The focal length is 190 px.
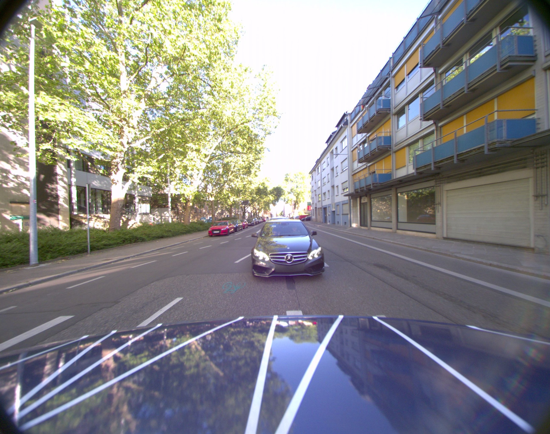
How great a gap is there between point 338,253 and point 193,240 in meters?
11.4

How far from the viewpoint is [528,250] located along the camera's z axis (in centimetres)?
674

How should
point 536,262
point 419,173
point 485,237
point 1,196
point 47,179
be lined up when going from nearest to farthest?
1. point 536,262
2. point 485,237
3. point 419,173
4. point 1,196
5. point 47,179

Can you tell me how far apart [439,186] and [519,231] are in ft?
12.9

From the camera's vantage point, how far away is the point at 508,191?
7.33 metres

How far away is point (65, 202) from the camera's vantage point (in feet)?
50.3

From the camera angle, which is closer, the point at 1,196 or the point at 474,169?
the point at 474,169

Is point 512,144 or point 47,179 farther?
point 47,179

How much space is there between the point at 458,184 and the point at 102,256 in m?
17.3

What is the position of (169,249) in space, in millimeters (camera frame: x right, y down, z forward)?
(-6337, 1833, 11473)

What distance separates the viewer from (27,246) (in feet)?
24.2

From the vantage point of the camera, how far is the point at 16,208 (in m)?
12.4

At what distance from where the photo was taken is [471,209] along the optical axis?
874 cm

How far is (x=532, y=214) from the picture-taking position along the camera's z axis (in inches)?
261

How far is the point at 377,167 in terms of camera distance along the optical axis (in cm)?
1674

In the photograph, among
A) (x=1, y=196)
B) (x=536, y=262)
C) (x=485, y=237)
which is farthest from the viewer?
(x=1, y=196)

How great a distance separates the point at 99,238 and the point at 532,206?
715 inches

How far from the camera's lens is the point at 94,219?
17.7 meters

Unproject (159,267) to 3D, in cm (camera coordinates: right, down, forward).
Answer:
(-425, 176, 702)

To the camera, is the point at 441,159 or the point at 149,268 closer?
the point at 149,268

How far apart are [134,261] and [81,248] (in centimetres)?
250

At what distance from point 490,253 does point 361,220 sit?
42.5 feet

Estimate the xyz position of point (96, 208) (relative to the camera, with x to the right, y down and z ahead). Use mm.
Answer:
(-21633, -1279, 23307)
